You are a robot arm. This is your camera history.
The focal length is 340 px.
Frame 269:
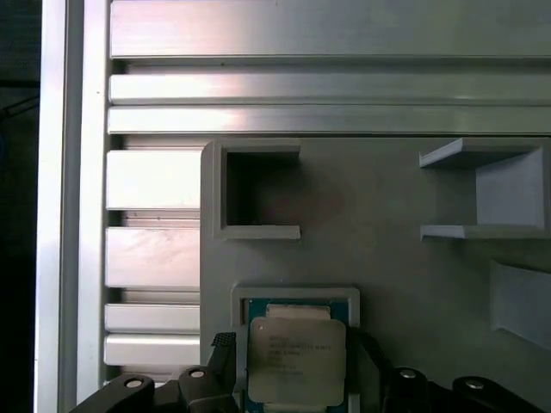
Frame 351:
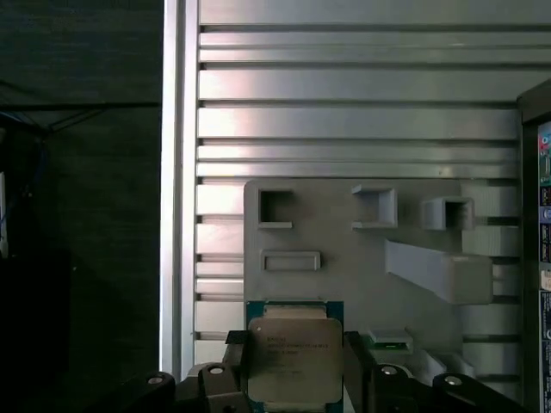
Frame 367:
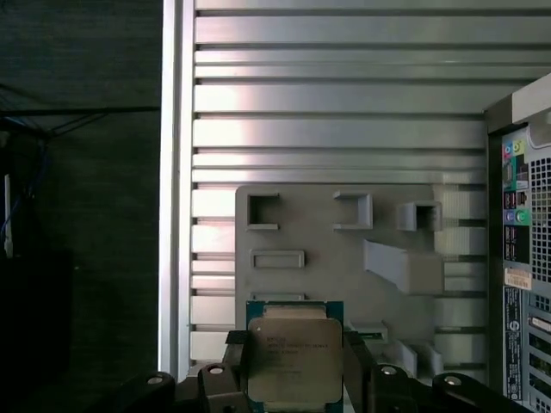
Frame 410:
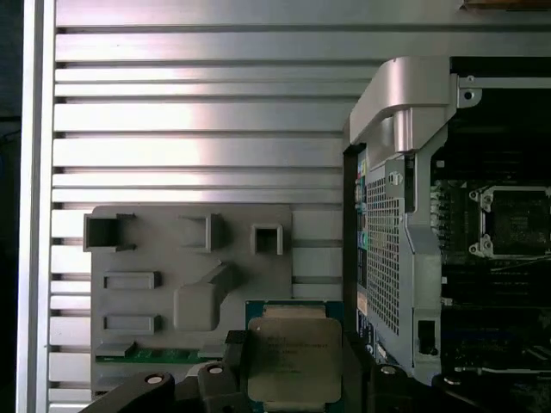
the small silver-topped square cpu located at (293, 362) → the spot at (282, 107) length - 28.8 centimetres.
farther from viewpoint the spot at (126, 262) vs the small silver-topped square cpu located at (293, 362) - The spot at (126, 262).
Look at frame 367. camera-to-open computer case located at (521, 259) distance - 33.2 centimetres.
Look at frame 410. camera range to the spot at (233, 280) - 36.8 centimetres.
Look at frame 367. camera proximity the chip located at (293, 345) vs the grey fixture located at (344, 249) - The chip.
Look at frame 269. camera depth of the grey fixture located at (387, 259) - 16.5 centimetres.
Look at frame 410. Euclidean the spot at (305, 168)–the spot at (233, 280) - 14.5 centimetres.
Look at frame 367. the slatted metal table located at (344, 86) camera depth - 38.5 centimetres.
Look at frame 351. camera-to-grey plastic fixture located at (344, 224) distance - 34.2 centimetres.
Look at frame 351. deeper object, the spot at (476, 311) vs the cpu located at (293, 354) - The spot at (476, 311).
